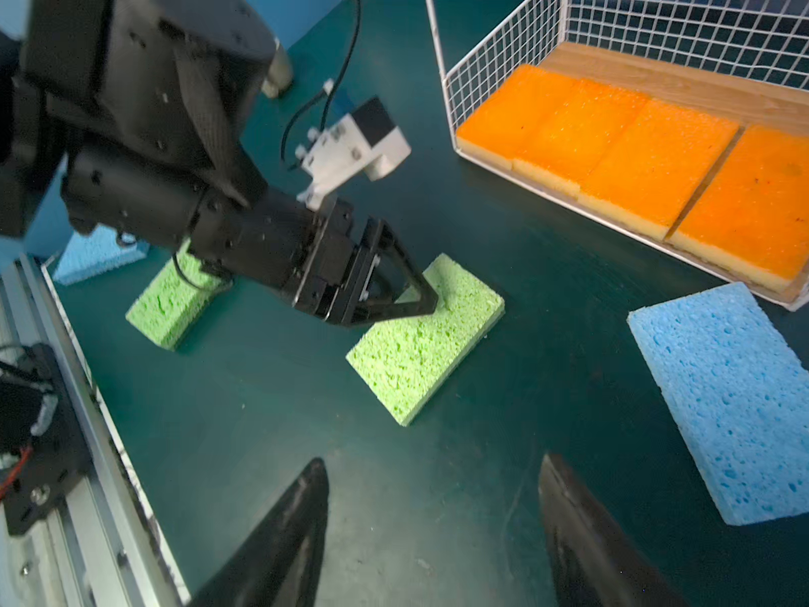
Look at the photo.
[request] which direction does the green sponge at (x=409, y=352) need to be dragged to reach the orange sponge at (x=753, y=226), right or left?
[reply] Right.
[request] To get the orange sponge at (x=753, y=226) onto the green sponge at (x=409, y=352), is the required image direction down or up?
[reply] Down.
